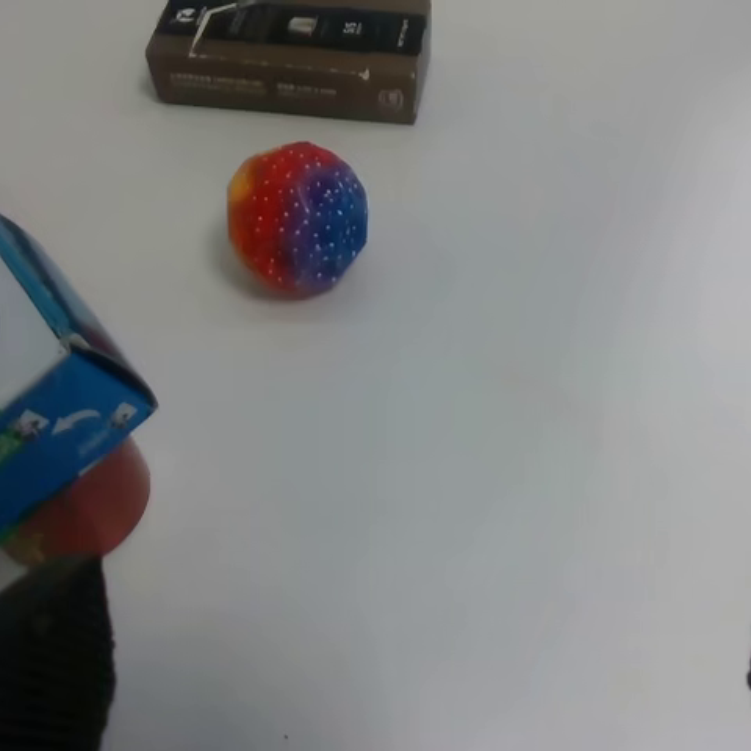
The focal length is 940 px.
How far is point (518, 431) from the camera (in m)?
0.343
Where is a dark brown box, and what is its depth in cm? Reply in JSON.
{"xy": [288, 58], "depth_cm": 42.3}
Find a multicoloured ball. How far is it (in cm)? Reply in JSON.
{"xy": [298, 219], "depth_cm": 34.7}
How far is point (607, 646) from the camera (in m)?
0.297
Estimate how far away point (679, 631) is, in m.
0.300
